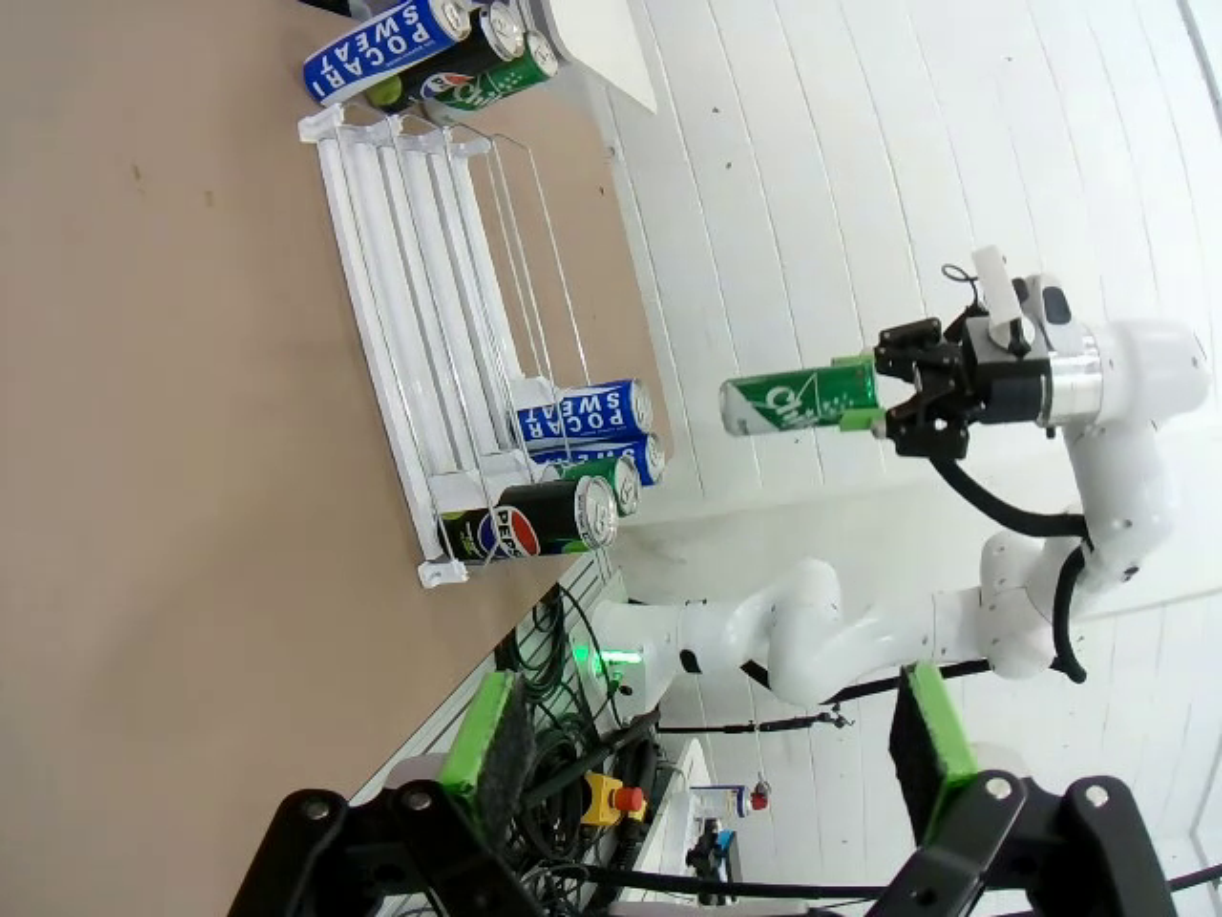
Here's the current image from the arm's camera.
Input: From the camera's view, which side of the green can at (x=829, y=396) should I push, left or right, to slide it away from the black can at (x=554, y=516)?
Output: left
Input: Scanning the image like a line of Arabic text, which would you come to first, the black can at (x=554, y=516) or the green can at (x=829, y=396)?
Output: the green can
